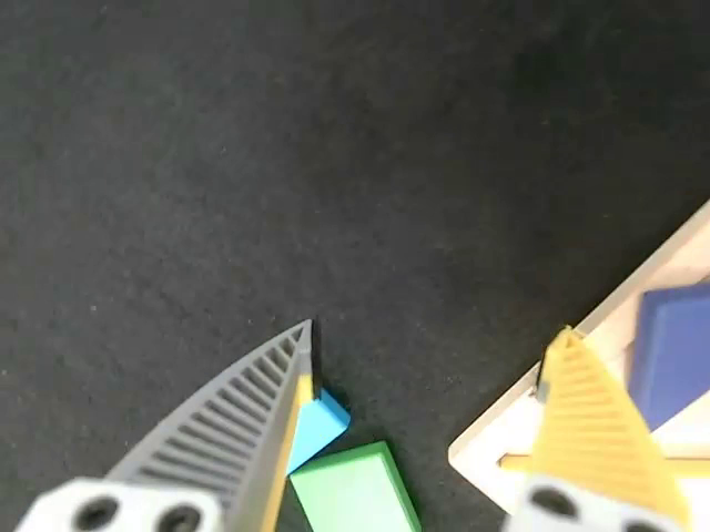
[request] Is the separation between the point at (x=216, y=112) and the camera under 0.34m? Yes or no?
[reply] Yes
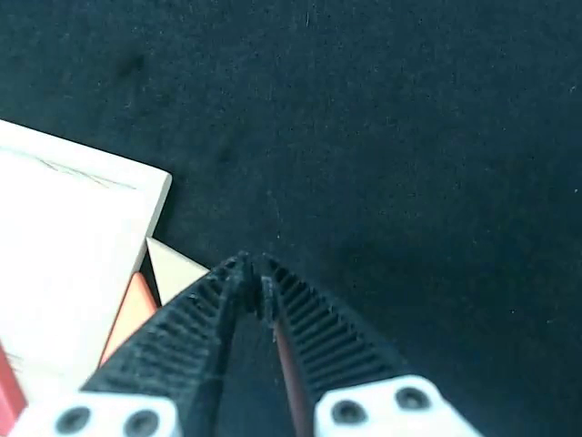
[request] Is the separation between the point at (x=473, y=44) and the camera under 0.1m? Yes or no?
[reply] No
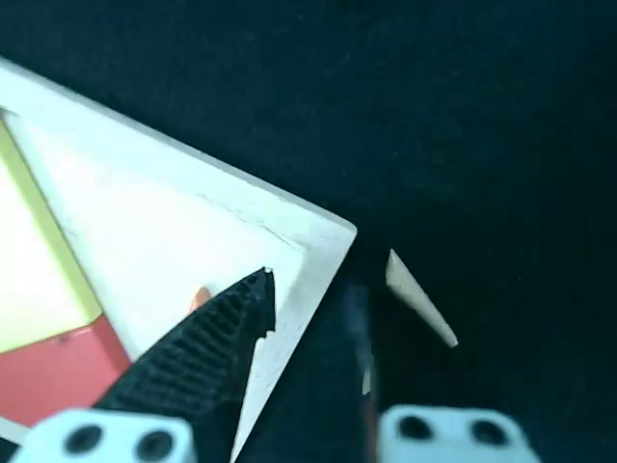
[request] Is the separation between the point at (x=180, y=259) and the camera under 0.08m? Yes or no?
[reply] No
